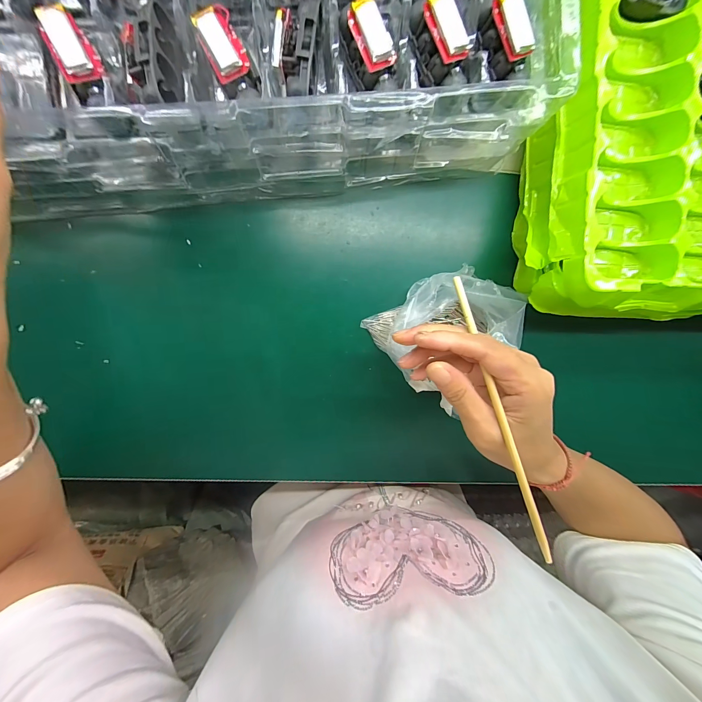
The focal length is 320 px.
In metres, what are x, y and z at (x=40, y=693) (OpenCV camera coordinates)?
(-0.164, 0.181, 0.167)

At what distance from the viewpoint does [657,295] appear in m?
0.254

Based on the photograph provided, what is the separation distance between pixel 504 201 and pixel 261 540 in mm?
508

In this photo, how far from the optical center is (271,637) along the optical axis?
210mm

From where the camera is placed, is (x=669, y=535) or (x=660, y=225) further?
(x=669, y=535)

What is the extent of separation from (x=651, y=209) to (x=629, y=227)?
0.064ft

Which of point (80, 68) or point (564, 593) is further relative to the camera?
point (564, 593)

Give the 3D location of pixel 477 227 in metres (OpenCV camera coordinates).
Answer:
(0.117, -0.114, 0.291)

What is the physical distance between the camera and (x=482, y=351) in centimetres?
19.9

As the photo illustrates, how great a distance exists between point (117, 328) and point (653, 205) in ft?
1.481

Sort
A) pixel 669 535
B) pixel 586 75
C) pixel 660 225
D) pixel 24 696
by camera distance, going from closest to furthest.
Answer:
pixel 24 696
pixel 586 75
pixel 660 225
pixel 669 535

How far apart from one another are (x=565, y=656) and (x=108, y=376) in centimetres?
39.0

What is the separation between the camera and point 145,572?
2.032 ft

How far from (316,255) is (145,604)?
0.733 meters

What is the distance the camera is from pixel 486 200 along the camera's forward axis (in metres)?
0.290

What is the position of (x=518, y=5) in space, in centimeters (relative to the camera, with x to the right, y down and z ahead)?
(9.9, -20.4, 18.6)

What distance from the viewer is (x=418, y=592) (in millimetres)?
220

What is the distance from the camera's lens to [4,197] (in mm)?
140

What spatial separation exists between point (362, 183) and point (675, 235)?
24.0cm

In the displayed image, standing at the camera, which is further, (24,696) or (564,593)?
(564,593)

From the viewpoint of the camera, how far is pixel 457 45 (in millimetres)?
188

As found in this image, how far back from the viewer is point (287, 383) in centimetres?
29.9

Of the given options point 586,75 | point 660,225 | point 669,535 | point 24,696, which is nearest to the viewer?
point 24,696
